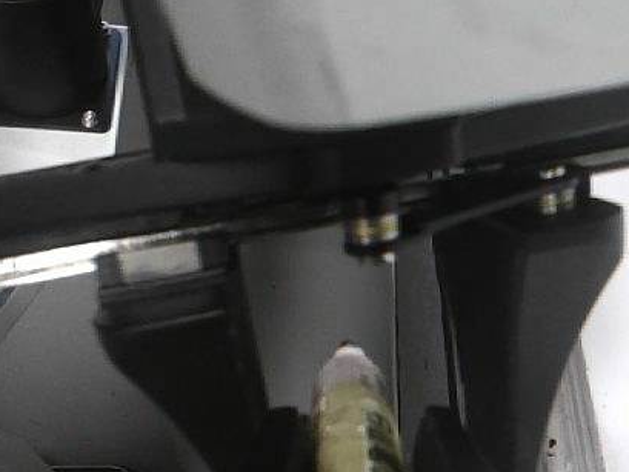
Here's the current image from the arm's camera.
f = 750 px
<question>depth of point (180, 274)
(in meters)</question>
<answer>0.122 m.</answer>
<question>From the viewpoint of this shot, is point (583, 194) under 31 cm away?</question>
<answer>Yes.</answer>
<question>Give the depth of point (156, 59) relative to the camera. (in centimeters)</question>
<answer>9.1 cm.</answer>
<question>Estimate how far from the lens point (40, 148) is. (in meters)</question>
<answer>0.338 m.</answer>
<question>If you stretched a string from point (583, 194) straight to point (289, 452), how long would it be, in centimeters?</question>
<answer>7.7 cm.</answer>
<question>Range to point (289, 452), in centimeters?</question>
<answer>9.6 cm.</answer>
